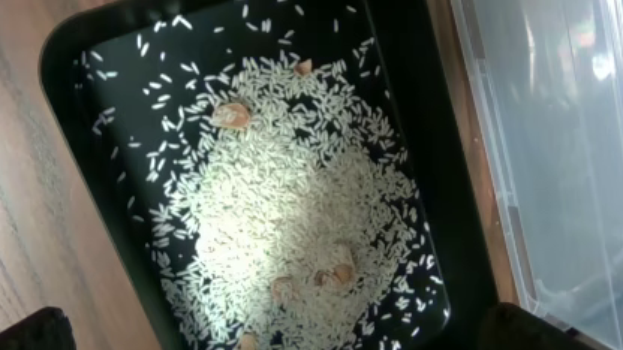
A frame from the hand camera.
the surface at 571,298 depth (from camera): 0.386 meters.
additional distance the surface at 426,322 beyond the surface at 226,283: 0.064 meters.
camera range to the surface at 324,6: 0.273 meters.
